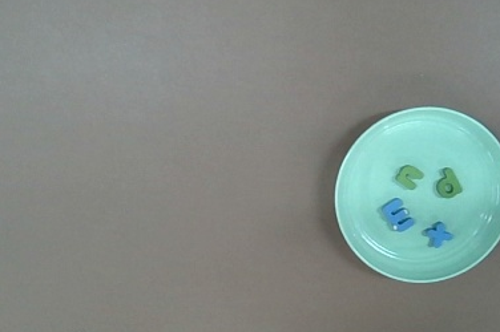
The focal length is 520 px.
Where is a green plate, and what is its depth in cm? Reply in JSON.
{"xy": [432, 140], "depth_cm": 58.1}
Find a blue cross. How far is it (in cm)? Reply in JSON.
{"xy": [436, 233], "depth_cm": 59.2}
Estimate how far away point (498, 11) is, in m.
0.56
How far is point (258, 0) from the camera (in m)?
0.57
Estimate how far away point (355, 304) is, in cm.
61.9
